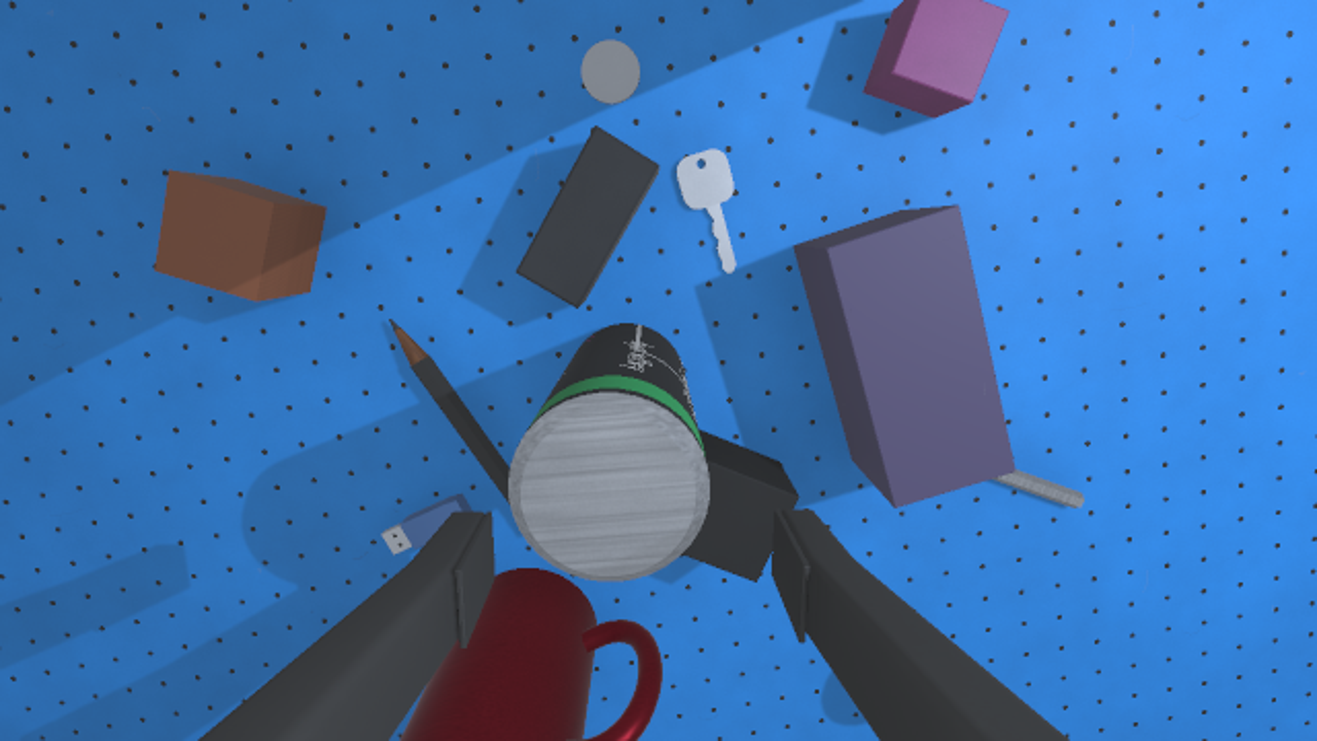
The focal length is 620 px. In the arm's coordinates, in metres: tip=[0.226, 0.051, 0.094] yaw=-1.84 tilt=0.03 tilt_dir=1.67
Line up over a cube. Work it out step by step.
Cube: pixel (739, 507)
Spot straight below the gripper: (635, 518)
Gap right in the picture ≈ 0.042 m
Gap up in the picture ≈ -0.039 m
Picture right, in the arm's axes = (cos(yaw), sin(yaw)) = (cos(-1.84), sin(-1.84)) = (-0.266, -0.964)
Picture up, in the arm's axes = (-sin(yaw), cos(yaw)) = (0.964, -0.266)
Move = gap right × picture right + gap up × picture up = 0.042 × (-0.266, -0.964) + (-0.039) × (0.964, -0.266) = (-0.049, -0.030) m
Goal = tip + move = (0.226, 0.051) + (-0.049, -0.030) = (0.177, 0.021) m
Distance to move = √((-0.049)² + (-0.030)²) = 0.057 m
Lined up before moving (within 0.02 m)? 0.057 ≥ 0.02, so no
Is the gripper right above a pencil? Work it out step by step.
Pencil: pixel (455, 410)
Spot straight below the gripper: (635, 518)
Gap right in the picture ≈ -0.084 m
Gap up in the picture ≈ -0.008 m, after correcting for the viewing angle (in raw pixels, the point is above the landing spot)
Picture right, in the arm's axes = (cos(yaw), sin(yaw)) = (cos(-1.84), sin(-1.84)) = (-0.266, -0.964)
Picture up, in the arm's axes = (-sin(yaw), cos(yaw)) = (0.964, -0.266)
Move = gap right × picture right + gap up × picture up = -0.084 × (-0.266, -0.964) + (-0.008) × (0.964, -0.266) = (0.015, 0.083) m
Goal = tip + move = (0.226, 0.051) + (0.015, 0.083) = (0.241, 0.134) m
Distance to move = √(0.015² + 0.083²) = 0.084 m
Lined up (within 0.02 m)? 0.084 ≥ 0.02, so no
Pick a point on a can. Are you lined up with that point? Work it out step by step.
Can: pixel (614, 462)
Spot straight below the gripper: (635, 518)
Gap right in the picture ≈ -0.005 m
Gap up in the picture ≈ 0.015 m
Picture right, in the arm's axes = (cos(yaw), sin(yaw)) = (cos(-1.84), sin(-1.84)) = (-0.266, -0.964)
Picture up, in the arm's axes = (-sin(yaw), cos(yaw)) = (0.964, -0.266)
Move = gap right × picture right + gap up × picture up = -0.005 × (-0.266, -0.964) + 0.015 × (0.964, -0.266) = (0.016, 0.001) m
Goal = tip + move = (0.226, 0.051) + (0.016, 0.001) = (0.242, 0.052) m
Distance to move = √(0.016² + 0.001²) = 0.016 m
Lined up (within 0.02 m)? 0.016 < 0.02, so yes
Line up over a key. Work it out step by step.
Key: pixel (708, 194)
Spot straight below the gripper: (635, 518)
Gap right in the picture ≈ 0.029 m
Gap up in the picture ≈ 0.089 m
Picture right, in the arm's axes = (cos(yaw), sin(yaw)) = (cos(-1.84), sin(-1.84)) = (-0.266, -0.964)
Picture up, in the arm's axes = (-sin(yaw), cos(yaw)) = (0.964, -0.266)
Move = gap right × picture right + gap up × picture up = 0.029 × (-0.266, -0.964) + 0.089 × (0.964, -0.266) = (0.078, -0.052) m
Goal = tip + move = (0.226, 0.051) + (0.078, -0.052) = (0.304, -0.001) m
Distance to move = √(0.078² + (-0.052)²) = 0.094 m
Lined up before moving (within 0.02 m)? 0.094 ≥ 0.02, so no
